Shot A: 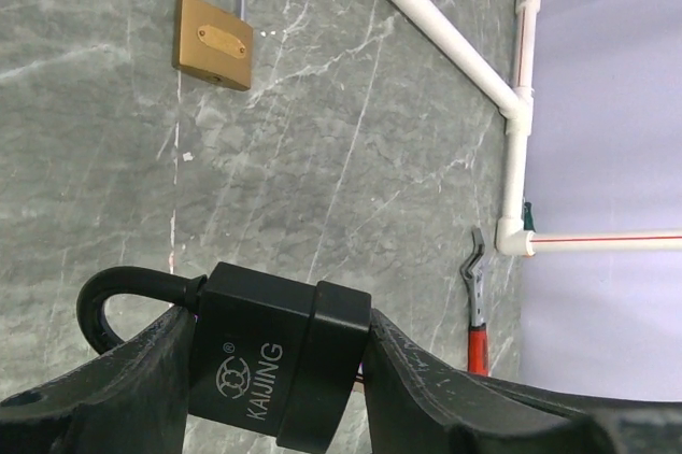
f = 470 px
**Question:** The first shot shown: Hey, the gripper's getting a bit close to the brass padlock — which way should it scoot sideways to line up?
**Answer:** Left.

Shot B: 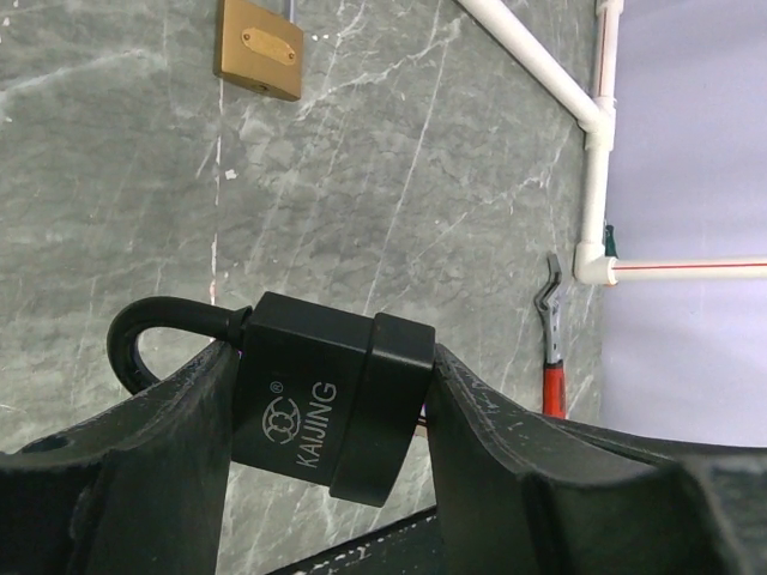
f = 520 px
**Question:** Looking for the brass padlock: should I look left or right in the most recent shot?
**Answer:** Left.

